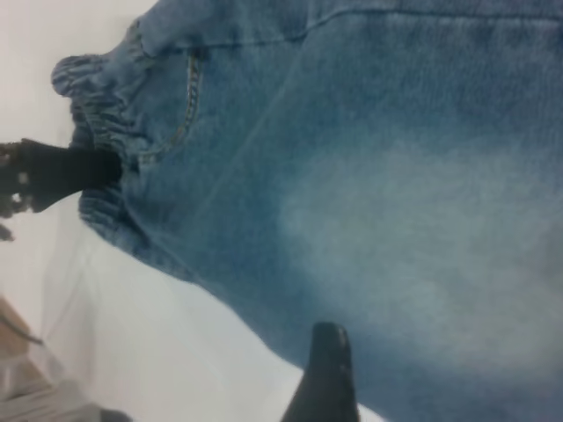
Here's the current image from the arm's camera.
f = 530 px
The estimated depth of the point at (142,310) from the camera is 0.464 m.
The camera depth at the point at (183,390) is 0.434 m.
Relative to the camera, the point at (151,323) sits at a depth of 0.457 m.
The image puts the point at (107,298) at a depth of 0.504 m.
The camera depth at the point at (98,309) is 0.518 m.
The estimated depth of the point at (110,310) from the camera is 0.502 m.
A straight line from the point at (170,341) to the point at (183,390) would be 0.040 m long.
